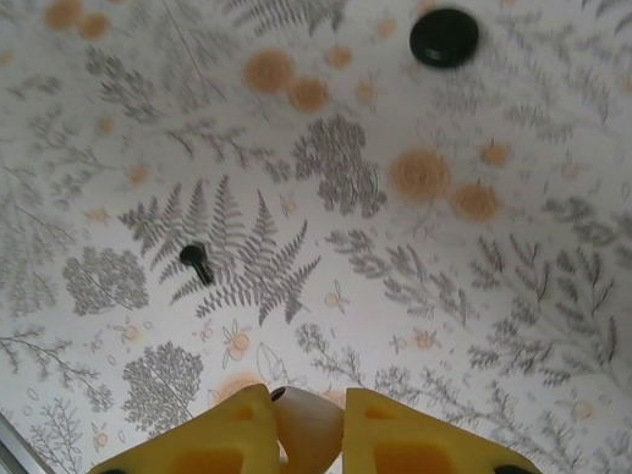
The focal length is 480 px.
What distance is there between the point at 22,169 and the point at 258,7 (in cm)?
23.9

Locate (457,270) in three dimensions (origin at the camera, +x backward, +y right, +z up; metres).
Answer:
(-0.312, 0.092, -0.022)

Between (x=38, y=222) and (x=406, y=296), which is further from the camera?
(x=38, y=222)

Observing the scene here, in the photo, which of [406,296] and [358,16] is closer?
[406,296]

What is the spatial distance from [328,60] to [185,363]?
0.818 feet

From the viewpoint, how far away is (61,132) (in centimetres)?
39.2

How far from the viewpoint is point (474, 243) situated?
315 mm

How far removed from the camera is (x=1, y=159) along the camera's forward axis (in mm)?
394

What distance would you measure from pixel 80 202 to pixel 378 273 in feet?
0.78

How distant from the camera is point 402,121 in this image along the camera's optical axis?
34.7cm

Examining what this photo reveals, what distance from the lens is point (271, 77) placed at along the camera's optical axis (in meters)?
0.38

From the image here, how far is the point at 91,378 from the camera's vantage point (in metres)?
0.33

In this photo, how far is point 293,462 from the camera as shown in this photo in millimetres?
90

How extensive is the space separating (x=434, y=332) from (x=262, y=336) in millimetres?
112

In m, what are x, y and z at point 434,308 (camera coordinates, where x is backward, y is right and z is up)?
(-0.307, 0.076, -0.046)

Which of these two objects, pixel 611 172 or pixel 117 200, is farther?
pixel 117 200

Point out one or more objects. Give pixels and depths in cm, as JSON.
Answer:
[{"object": "table", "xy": [520, 307], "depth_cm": 30.0}, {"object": "black earbud", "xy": [197, 260], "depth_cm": 33.4}]

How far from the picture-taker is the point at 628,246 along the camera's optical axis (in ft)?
0.98
